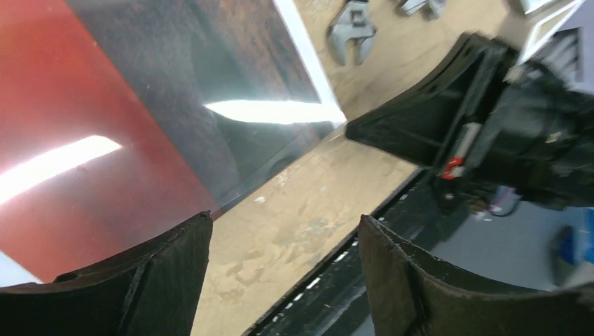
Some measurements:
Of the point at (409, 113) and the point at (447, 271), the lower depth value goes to the point at (447, 271).
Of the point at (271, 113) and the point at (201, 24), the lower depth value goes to the point at (201, 24).
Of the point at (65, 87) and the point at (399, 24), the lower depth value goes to the point at (65, 87).
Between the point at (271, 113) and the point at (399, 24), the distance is 18 centimetres.
